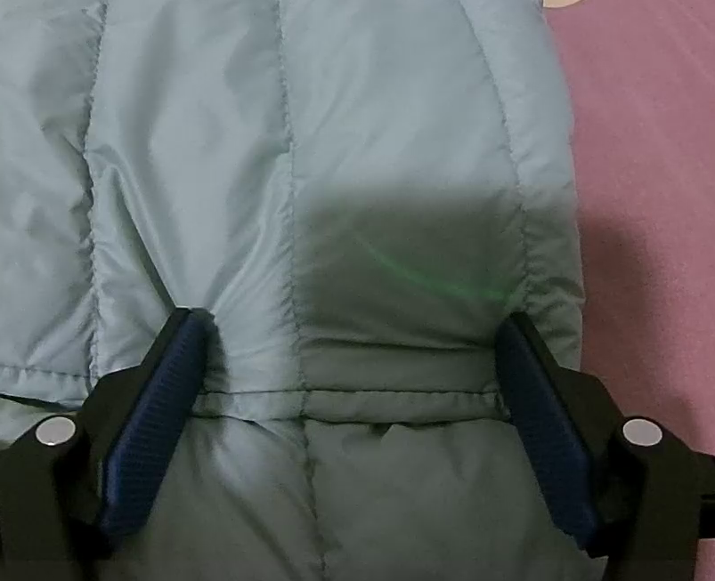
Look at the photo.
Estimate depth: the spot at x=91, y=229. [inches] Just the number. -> 4.2
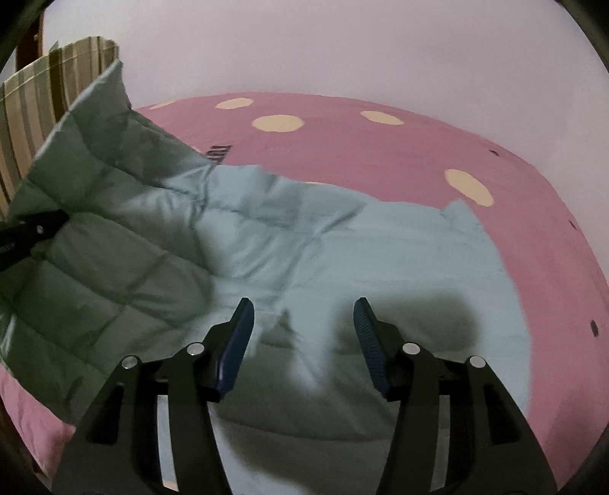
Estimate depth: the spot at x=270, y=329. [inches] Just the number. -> 6.1
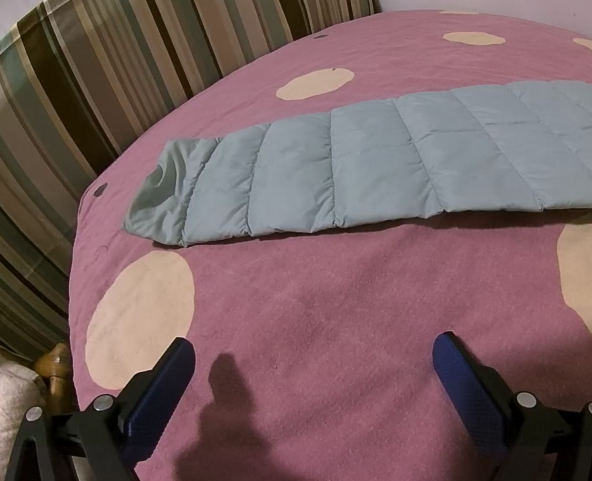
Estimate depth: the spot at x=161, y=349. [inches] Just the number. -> 5.2
